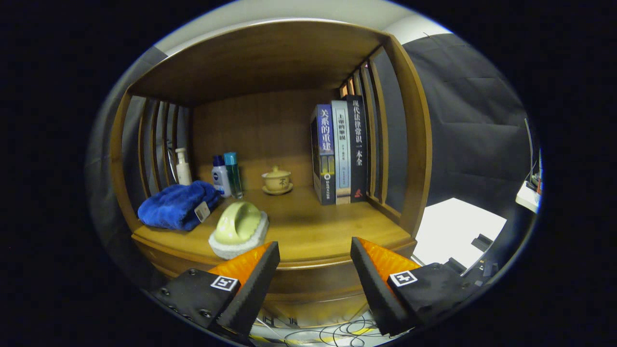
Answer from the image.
does the spot at x=419, y=115 sit further than 30 cm away from the lens
Reply YES or NO.
=> NO
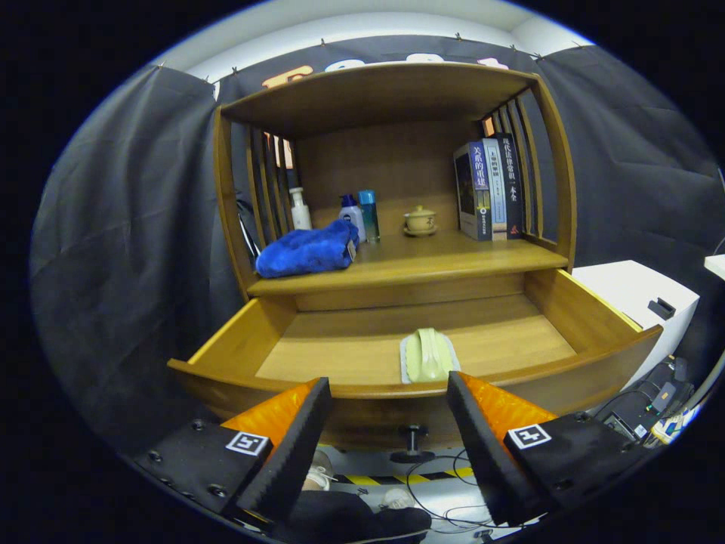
does the spot at x=466, y=353 sit further than 20 cm away from the lens
Reply YES or NO.
=> YES
